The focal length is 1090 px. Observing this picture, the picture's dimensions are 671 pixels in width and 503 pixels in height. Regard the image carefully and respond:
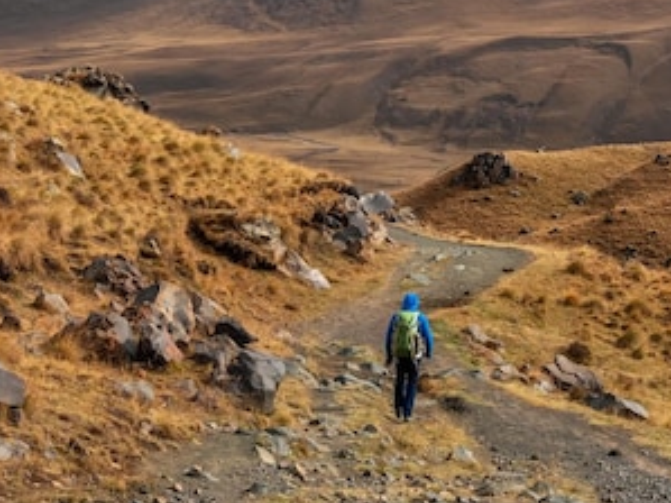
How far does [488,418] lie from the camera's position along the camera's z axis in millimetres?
20753

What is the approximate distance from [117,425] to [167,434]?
73 cm

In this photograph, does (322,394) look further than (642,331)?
No

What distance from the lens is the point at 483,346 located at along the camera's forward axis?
26.5 m

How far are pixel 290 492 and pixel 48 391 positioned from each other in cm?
368

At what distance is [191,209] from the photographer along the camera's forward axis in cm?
3055

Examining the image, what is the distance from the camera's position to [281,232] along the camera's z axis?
3279 cm

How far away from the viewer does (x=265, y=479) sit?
14466 millimetres

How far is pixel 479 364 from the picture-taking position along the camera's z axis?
2499 cm

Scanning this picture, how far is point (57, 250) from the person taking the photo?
22017 millimetres

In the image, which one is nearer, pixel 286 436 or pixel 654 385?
pixel 286 436

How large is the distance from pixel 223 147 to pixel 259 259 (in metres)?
12.6

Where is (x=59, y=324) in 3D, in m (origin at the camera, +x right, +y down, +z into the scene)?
(-4.58, 1.21, 18.52)

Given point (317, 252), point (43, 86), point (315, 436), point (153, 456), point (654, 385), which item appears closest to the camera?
point (153, 456)

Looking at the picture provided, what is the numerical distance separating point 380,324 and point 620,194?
5432 cm

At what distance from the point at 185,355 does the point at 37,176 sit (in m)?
9.87

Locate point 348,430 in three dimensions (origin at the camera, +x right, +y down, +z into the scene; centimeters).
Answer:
(23, 289, 1781)

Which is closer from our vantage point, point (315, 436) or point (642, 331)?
point (315, 436)

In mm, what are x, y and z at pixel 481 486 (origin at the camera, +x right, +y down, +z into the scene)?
(2096, 3359, 15676)

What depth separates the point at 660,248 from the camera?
6246 centimetres

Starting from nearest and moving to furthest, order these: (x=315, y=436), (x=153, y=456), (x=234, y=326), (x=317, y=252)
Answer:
(x=153, y=456), (x=315, y=436), (x=234, y=326), (x=317, y=252)

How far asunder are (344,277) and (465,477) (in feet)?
53.9

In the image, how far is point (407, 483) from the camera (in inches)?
609
